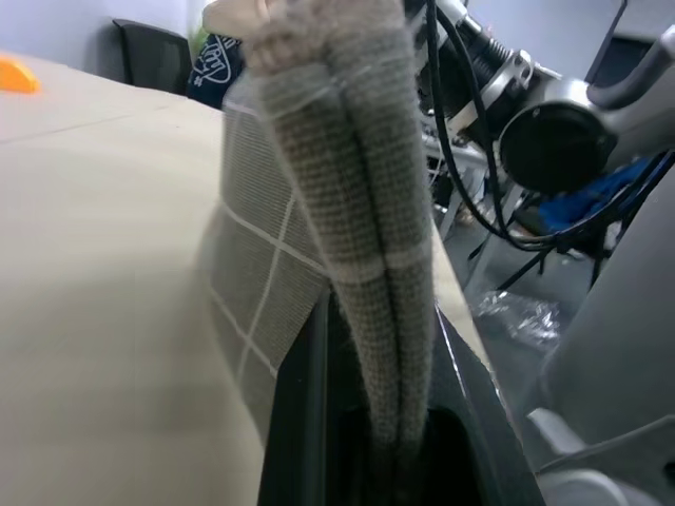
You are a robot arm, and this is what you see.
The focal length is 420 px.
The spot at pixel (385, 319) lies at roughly 6 cm from the camera.
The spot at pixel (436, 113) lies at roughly 28 cm from the camera.
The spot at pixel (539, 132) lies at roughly 27 cm from the camera.
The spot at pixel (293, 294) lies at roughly 11 cm from the camera.
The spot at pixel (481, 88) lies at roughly 28 cm from the camera.
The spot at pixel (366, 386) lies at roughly 6 cm from the camera.
